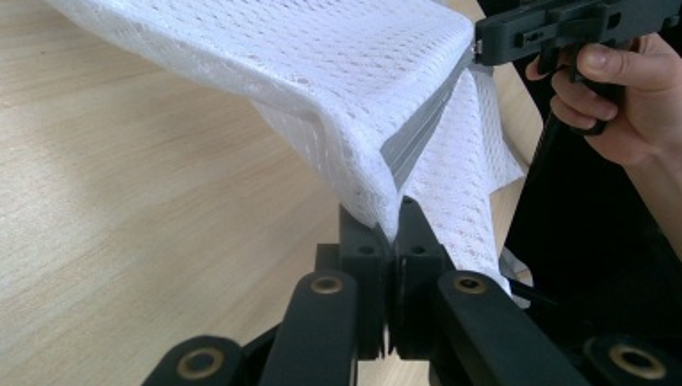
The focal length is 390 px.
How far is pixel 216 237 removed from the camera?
132mm

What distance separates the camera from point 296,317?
0.206 feet

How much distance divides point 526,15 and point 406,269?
203mm

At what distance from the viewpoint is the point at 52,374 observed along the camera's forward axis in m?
0.09

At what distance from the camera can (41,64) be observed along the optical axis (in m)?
0.11

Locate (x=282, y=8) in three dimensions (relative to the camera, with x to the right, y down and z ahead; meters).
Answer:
(-0.027, -0.086, 0.180)

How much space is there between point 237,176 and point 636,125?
269 millimetres

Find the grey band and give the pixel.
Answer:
(419, 136)

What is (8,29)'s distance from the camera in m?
0.11

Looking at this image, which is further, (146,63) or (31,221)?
(146,63)

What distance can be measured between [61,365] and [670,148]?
13.58 inches

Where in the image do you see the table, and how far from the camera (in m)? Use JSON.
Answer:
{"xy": [95, 207], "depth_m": 0.110}

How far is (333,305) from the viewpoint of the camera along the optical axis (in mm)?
66

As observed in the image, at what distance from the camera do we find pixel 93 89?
0.12 m

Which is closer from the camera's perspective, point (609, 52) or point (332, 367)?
point (332, 367)

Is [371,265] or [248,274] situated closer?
[371,265]

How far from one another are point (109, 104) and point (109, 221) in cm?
3.9

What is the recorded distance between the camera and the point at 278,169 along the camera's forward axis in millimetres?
162

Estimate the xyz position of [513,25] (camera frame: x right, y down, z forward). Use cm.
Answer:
(9.6, -9.3, 21.5)
